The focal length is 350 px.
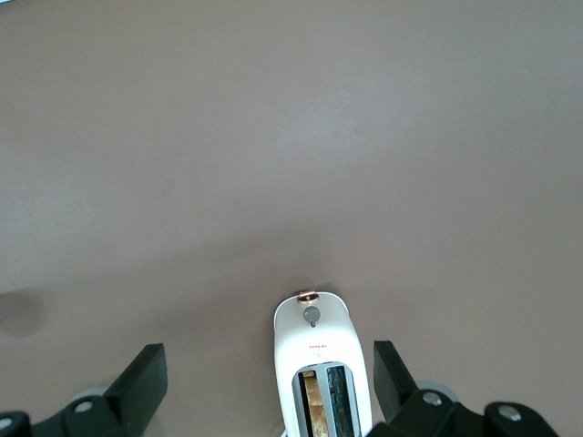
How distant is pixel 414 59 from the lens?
1.954 ft

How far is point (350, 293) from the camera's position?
654 millimetres

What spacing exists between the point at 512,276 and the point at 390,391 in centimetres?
64.6

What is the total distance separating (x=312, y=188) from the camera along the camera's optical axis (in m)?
0.626

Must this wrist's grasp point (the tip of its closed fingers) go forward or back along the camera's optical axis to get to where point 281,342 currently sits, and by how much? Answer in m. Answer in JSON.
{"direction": "forward", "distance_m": 0.353}

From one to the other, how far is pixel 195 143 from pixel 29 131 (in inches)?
11.45

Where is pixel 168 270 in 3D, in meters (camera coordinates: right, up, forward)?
(-0.229, -0.094, 0.646)

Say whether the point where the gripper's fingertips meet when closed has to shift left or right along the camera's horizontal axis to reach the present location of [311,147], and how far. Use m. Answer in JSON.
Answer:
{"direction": "right", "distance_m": 0.042}

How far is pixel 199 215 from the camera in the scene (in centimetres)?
63.2

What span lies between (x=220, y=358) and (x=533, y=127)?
0.706 metres

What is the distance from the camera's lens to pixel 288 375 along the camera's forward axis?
495mm

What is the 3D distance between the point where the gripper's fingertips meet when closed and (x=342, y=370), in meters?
0.387

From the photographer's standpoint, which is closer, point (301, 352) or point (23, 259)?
point (301, 352)

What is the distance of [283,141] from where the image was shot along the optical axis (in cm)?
61.4

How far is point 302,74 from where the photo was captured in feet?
1.962

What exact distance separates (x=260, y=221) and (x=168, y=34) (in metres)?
0.353

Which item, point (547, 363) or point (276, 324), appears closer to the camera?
point (276, 324)

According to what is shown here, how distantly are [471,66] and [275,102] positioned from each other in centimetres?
34.1

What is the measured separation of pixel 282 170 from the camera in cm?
62.1

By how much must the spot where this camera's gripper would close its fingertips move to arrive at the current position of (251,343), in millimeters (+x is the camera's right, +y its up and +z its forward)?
(-69, -175, 504)

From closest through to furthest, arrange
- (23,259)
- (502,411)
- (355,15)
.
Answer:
(502,411), (355,15), (23,259)

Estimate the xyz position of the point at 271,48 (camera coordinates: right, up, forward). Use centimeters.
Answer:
(-3.7, 28.9, 59.2)

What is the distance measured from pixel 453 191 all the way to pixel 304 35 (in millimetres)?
375

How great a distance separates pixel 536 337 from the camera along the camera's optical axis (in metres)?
0.668

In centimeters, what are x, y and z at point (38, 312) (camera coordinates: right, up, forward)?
(-47.9, -17.4, 65.5)

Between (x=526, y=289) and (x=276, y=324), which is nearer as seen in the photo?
(x=276, y=324)

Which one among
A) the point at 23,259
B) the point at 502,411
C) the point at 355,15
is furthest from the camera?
the point at 23,259
